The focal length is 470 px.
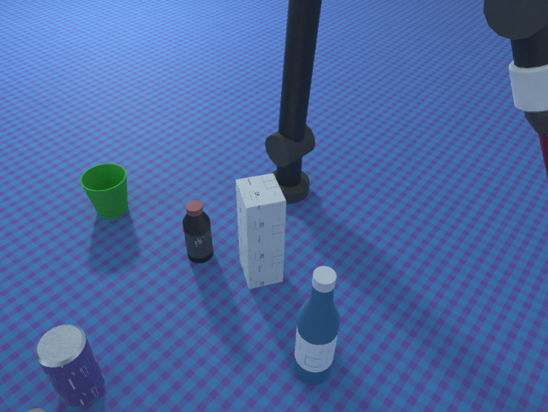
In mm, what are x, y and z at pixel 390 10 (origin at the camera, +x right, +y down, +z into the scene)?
(486, -813, 1948)

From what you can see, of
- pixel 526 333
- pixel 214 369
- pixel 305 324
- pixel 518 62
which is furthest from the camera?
pixel 526 333

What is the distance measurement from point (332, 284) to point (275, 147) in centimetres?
43.8

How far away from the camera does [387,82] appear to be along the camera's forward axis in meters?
1.477

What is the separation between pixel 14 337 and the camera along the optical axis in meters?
0.792

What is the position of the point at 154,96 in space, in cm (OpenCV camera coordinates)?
(-35.1, -32.2, 138.9)

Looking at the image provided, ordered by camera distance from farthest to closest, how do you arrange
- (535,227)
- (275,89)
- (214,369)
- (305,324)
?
(275,89) → (535,227) → (214,369) → (305,324)

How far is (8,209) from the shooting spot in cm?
102.3

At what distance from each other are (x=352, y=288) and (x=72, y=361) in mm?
485

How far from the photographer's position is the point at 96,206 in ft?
3.208

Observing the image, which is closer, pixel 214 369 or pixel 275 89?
pixel 214 369

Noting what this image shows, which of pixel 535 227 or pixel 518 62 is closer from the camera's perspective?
pixel 518 62

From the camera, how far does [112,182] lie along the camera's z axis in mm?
1025

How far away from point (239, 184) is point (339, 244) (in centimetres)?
28.6

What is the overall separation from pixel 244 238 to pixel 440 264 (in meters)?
0.398

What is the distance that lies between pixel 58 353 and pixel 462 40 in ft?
5.511

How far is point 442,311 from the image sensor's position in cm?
84.1

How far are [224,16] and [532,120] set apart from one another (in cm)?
153.8

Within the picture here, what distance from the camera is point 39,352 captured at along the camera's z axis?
63.8 centimetres

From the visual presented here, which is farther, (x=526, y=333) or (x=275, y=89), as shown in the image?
(x=275, y=89)

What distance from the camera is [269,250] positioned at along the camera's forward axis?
2.677 ft

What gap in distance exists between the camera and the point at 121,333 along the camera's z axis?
80.1 centimetres

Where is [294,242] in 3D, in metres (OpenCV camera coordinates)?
(0.042, 0.075, 0.961)
